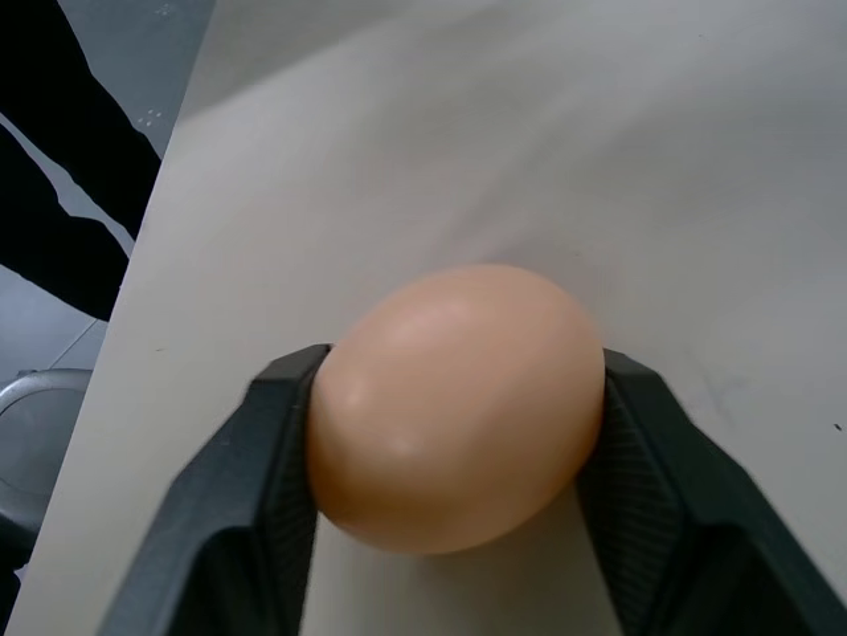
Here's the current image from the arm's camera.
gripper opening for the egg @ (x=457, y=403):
4.2 cm.
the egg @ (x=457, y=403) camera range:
6.8 cm.
